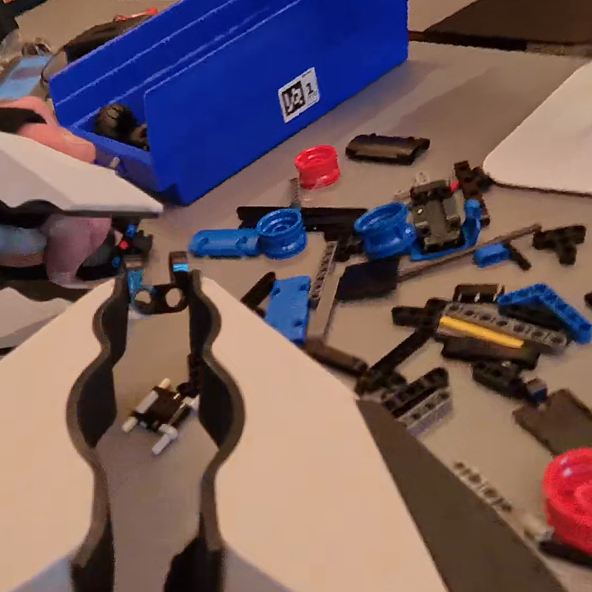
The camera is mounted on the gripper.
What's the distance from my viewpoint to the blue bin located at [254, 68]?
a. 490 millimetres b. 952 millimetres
a. 490 millimetres
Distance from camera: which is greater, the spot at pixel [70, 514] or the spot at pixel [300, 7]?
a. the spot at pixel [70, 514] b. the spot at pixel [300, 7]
b. the spot at pixel [300, 7]
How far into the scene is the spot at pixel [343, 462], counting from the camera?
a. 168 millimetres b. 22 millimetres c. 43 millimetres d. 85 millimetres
d. 85 millimetres
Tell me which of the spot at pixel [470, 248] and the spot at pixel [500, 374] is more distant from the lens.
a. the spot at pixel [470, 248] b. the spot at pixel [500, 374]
a. the spot at pixel [470, 248]
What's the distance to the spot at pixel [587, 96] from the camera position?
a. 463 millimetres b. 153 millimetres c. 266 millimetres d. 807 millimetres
a. 463 millimetres
